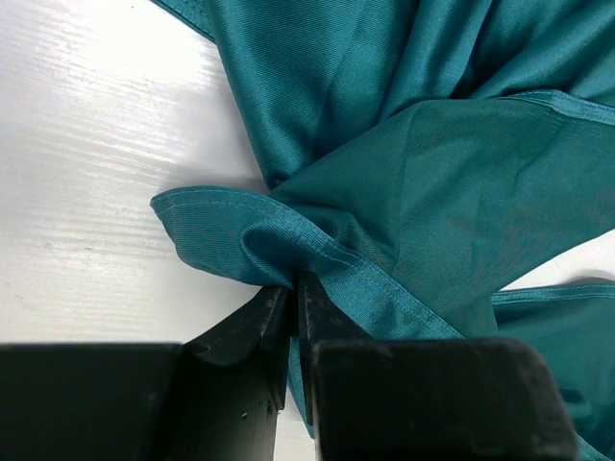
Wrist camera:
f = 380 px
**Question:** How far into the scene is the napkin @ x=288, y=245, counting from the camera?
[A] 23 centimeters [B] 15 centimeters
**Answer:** B

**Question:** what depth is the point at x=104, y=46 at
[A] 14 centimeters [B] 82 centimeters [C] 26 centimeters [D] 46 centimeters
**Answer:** A

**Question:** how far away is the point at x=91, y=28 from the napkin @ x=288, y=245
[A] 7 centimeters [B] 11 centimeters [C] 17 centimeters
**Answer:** B

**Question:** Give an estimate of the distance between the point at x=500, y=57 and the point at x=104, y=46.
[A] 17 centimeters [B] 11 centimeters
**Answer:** A

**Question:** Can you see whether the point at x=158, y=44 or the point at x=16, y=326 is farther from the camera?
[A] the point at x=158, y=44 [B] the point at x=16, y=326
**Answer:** B

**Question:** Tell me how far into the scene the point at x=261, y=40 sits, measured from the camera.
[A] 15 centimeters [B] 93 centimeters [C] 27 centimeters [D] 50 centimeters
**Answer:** A

